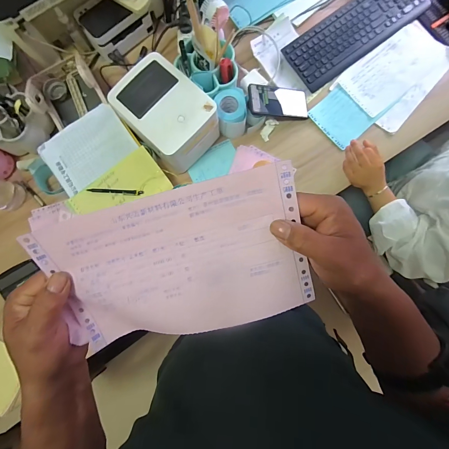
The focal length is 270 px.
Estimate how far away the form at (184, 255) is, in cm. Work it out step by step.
Endpoints: (18, 242), (293, 170)
Real size ≈ 26.4 cm
Apparent size = √((293 - 18)² + (242 - 170)²) = 284 px
Depth = focal length × real size / apparent size = 270 × 26.4 / 284 = 25.1 cm
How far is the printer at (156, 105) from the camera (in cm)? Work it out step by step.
Endpoints: (127, 72), (206, 151)
Real size ≈ 26.8 cm
Apparent size = √((206 - 127)² + (151 - 72)²) = 112 px
Depth = focal length × real size / apparent size = 270 × 26.8 / 112 = 64.6 cm
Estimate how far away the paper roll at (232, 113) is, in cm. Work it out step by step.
Endpoints: (227, 89), (237, 137)
Real size ≈ 12.5 cm
Apparent size = √((237 - 227)² + (137 - 89)²) = 49 px
Depth = focal length × real size / apparent size = 270 × 12.5 / 49 = 68.9 cm
